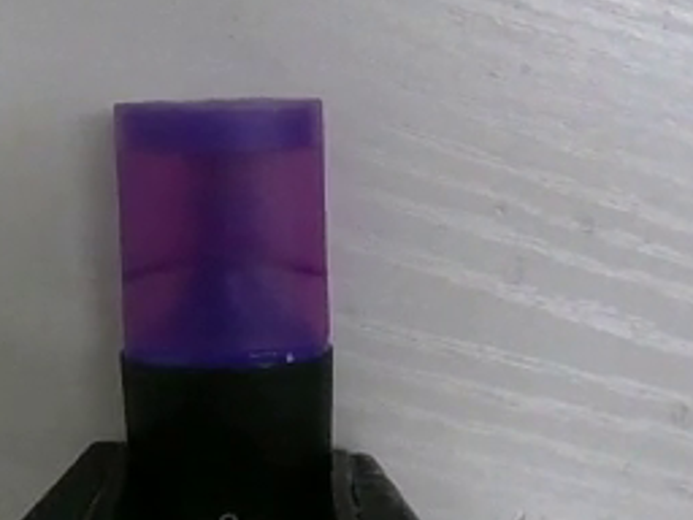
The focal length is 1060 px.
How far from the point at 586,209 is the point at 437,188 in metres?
0.020

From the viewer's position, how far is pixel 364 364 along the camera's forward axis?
146 mm

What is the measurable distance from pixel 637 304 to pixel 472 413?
2.7cm

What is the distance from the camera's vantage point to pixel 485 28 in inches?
5.56

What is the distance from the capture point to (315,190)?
0.438 ft

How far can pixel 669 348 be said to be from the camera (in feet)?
0.486

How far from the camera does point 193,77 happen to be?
0.460 feet

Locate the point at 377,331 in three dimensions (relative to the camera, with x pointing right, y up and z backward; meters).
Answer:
(0.004, -0.010, -0.146)

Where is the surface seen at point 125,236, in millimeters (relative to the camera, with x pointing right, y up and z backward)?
(-28, 3, -133)

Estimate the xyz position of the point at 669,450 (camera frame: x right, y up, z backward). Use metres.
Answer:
(0.045, -0.027, -0.150)

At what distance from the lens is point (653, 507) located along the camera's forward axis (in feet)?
0.496

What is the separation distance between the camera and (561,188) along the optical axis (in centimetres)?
14.4

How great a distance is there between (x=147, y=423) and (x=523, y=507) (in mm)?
56

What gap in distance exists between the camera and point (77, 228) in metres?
0.142

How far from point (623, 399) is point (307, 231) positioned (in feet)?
0.170

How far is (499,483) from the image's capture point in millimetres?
150

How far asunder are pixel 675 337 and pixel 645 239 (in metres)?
0.014
